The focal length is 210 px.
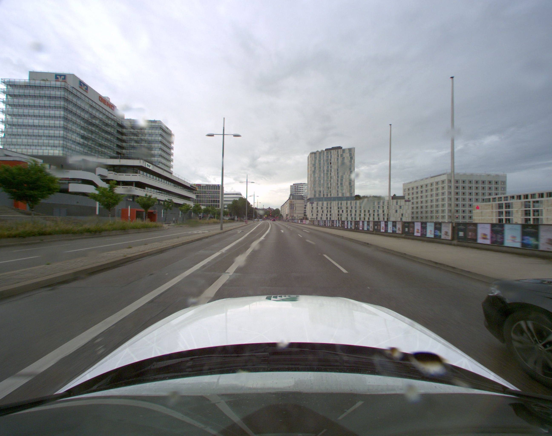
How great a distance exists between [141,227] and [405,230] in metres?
31.0

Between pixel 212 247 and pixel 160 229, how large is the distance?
2598 centimetres

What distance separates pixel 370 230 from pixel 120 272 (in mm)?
17973

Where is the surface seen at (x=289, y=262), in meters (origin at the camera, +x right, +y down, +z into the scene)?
(0.37, 1.64, 7.53)

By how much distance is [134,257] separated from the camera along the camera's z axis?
8.05 meters

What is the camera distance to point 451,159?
11.0 metres

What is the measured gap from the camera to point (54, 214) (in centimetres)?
3725

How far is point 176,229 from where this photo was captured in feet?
123

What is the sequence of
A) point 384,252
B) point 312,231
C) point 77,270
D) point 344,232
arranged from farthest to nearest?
point 312,231 → point 344,232 → point 384,252 → point 77,270

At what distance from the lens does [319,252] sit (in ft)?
31.6

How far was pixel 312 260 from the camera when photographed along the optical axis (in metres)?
7.86

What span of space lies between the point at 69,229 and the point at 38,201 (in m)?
2.87

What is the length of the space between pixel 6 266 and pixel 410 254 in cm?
1490

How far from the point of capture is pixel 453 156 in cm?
1108

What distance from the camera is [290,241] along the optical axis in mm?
14805

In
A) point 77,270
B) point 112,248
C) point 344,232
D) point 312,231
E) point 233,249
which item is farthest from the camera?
point 312,231

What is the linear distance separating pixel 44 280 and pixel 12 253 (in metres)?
9.89

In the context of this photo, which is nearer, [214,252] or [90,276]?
[90,276]

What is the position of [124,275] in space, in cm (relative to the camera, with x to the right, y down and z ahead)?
(-449, 167, 597)

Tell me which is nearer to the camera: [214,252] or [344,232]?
[214,252]

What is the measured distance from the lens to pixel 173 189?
261ft

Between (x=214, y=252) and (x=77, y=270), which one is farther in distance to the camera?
(x=214, y=252)

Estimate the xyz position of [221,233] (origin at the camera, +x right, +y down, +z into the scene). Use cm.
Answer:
(-640, 177, 2252)
